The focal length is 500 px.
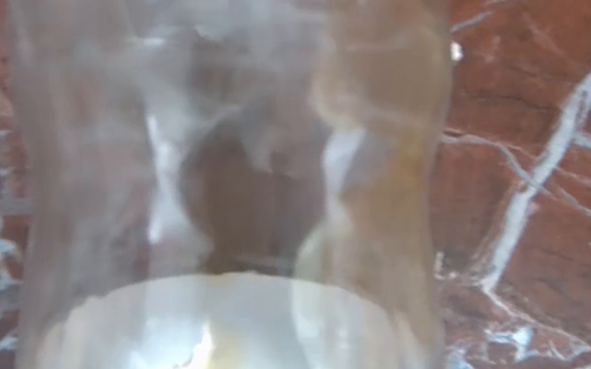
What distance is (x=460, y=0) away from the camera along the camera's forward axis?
121 mm

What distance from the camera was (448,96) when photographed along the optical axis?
12.3cm

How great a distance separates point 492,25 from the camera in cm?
12.4

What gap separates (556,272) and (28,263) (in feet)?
0.41

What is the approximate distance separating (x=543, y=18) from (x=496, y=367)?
80 millimetres

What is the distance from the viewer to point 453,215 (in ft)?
0.42

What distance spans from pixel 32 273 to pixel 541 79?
12.4 centimetres

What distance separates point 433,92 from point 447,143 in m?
0.01

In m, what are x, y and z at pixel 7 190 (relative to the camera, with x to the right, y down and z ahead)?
(-0.059, 0.001, 0.097)

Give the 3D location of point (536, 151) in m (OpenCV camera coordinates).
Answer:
(0.057, -0.009, 0.133)

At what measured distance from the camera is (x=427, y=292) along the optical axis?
129 millimetres

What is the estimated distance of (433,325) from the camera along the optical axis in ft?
0.43

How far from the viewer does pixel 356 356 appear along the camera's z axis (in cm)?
7.6

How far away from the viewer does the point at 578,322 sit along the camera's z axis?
0.14 metres

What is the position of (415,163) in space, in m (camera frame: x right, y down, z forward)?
(0.027, -0.005, 0.123)

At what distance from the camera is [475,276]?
0.435ft
